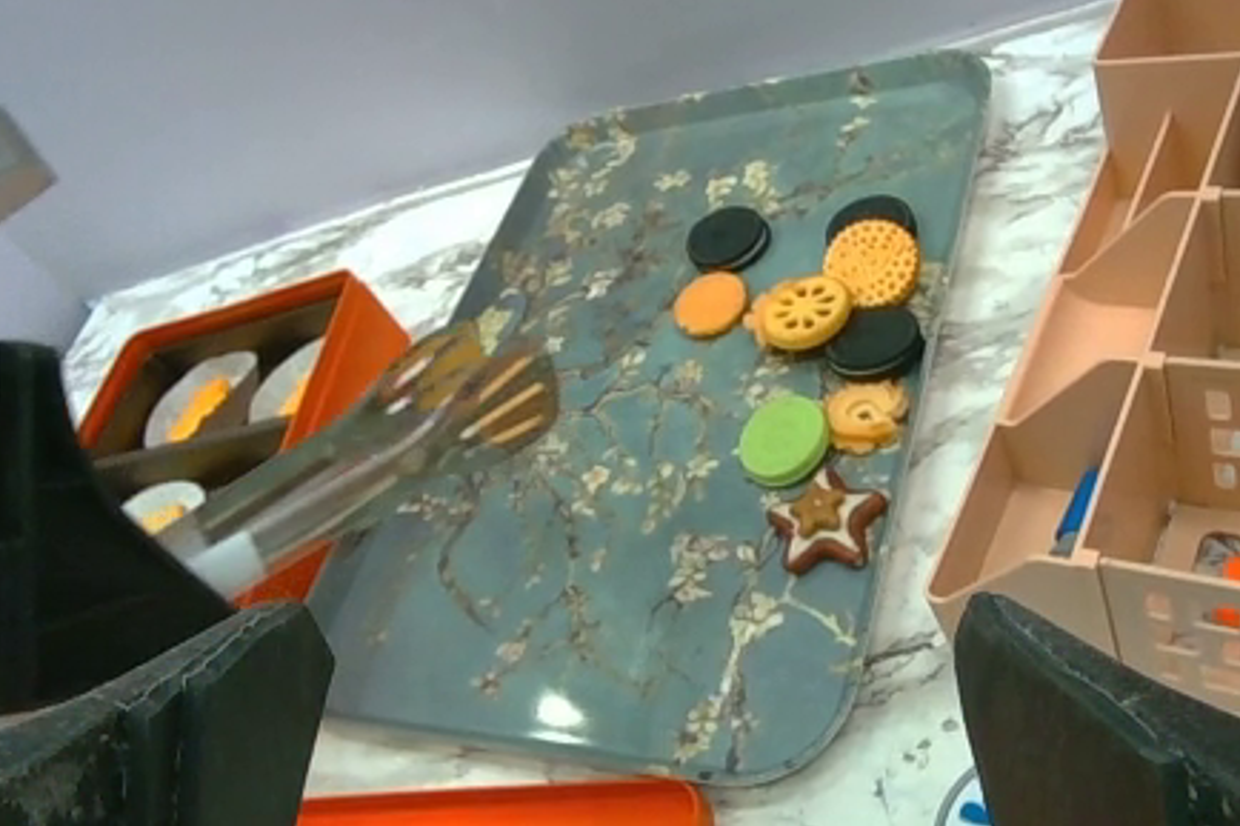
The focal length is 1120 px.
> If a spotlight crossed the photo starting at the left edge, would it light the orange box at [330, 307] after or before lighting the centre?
Before
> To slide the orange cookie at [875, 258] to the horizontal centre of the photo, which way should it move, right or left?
Left
